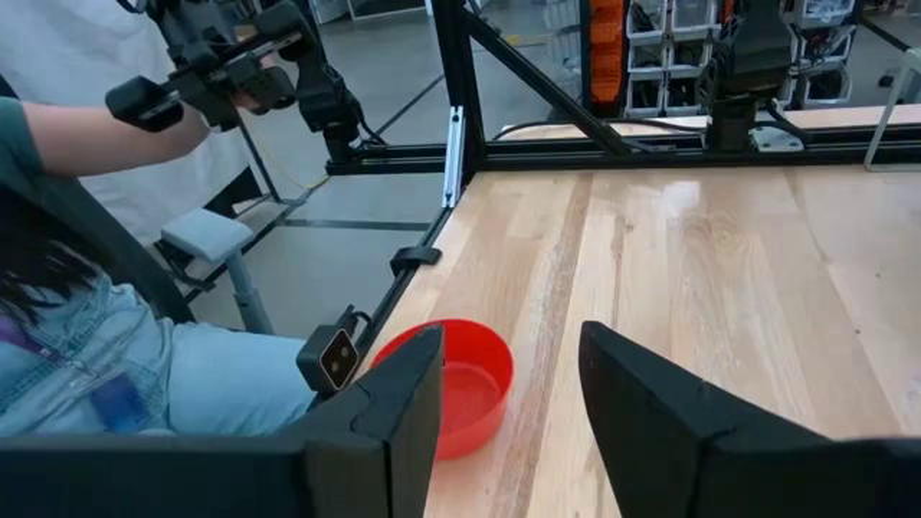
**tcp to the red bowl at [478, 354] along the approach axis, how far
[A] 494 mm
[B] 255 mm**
[B] 255 mm

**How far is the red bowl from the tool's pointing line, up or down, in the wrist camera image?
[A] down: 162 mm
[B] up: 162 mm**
[A] down: 162 mm

